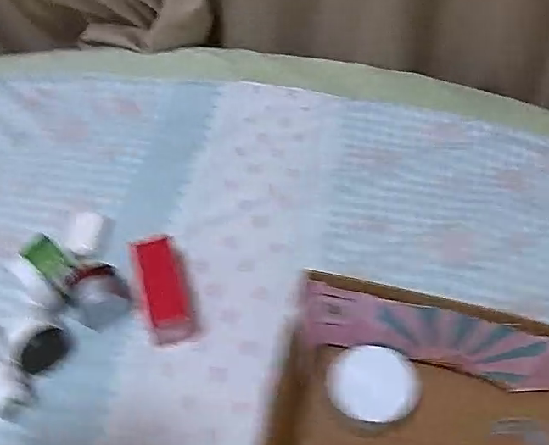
From where the picture was taken, the white-lidded jar seen at (x=373, y=386) is about 40 cm away.
The red box seen at (x=163, y=290) appears at a camera distance of 48 cm.
The camera's distance to the cardboard box seen at (x=284, y=411) comes out to 37 cm.
The distance separating the white-lidded jar seen at (x=373, y=386) and the surface at (x=437, y=106) is roughly 47 cm.
Looking through the camera, the surface at (x=74, y=124) is about 70 cm away.
From where the picture was taken, the surface at (x=431, y=343) is about 43 cm away.
In this image, the depth of the surface at (x=239, y=436) is roughly 42 cm.
Of the surface at (x=437, y=106) and the surface at (x=526, y=258), the one sitting further away is the surface at (x=437, y=106).
